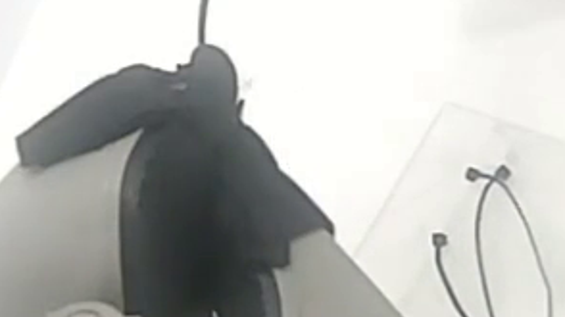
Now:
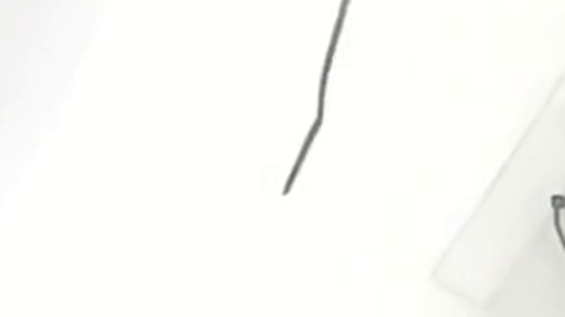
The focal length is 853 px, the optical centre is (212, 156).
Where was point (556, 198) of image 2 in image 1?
[437, 236]
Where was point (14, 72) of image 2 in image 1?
out of view
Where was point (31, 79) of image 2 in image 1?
out of view
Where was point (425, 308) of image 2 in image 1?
out of view
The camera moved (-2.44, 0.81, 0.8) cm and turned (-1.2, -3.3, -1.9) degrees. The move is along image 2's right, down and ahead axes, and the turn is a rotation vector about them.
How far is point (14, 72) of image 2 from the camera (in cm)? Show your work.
Same point in image 1: out of view, so can't triangulate
Depth by eye ≈ 177.6 cm
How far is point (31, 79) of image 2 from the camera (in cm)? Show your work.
Same point in image 1: out of view, so can't triangulate
Depth by eye ≈ 172.7 cm
